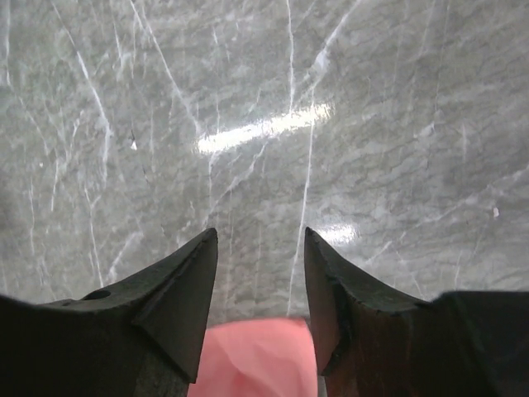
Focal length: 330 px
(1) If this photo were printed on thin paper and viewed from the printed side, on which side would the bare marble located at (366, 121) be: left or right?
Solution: right
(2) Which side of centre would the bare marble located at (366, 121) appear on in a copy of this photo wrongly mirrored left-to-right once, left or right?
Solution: left
